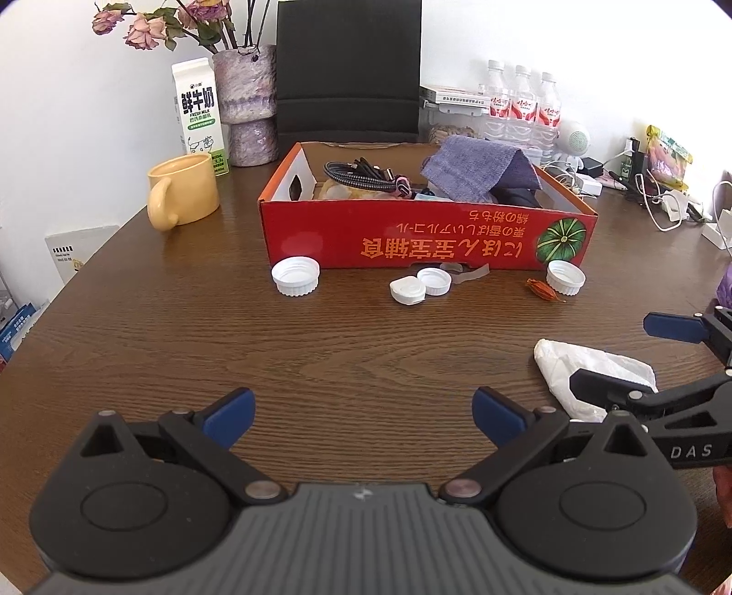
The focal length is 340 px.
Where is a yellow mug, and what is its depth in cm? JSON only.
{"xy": [184, 193], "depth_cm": 37.9}
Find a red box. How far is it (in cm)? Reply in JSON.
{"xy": [344, 234], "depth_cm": 29.1}
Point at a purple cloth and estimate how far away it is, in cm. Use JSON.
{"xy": [466, 166], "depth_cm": 32.4}
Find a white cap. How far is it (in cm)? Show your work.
Position in the image: (296, 275)
Endpoints: (273, 277), (318, 275)
Span in pixels = √((318 − 273)² + (277 − 275)²) = 45 px
Physical span ≈ 3.9 cm
Depth = focal length × physical span / span in pixels = 340 × 3.9 / 45 = 29.5 cm
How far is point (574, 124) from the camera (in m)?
0.55
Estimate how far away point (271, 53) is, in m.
0.47
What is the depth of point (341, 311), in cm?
27.1
